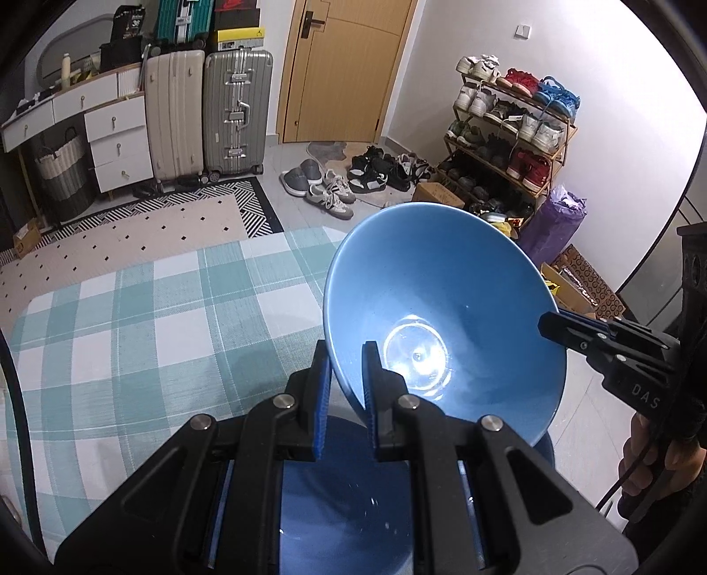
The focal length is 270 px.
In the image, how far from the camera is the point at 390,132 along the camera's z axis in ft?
9.170

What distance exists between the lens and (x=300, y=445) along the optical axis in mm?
65

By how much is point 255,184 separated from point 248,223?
487 millimetres

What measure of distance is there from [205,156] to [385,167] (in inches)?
55.41

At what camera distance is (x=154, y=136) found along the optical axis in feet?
4.012

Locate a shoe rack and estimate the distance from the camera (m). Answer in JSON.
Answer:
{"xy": [512, 132], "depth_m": 1.366}

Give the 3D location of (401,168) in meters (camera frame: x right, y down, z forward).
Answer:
(0.458, -0.933, 2.149)

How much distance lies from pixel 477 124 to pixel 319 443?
7.610 feet

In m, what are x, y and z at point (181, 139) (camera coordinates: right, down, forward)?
(-1.078, -0.901, 1.356)

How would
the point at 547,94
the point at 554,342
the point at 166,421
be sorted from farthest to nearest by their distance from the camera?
the point at 547,94 → the point at 166,421 → the point at 554,342

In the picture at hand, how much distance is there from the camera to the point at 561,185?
1264 millimetres

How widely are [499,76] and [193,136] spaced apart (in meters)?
2.155

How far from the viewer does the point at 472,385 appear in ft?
0.620

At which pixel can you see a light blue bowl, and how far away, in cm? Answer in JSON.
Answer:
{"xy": [442, 300], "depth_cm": 21.5}

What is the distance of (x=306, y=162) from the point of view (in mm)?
1939

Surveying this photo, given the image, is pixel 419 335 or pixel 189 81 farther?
pixel 189 81

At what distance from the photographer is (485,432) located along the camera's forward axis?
6.3 cm

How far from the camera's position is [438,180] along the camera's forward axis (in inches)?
83.57

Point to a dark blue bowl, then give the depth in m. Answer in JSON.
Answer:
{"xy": [344, 500], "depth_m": 0.246}

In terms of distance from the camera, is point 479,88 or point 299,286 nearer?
point 299,286
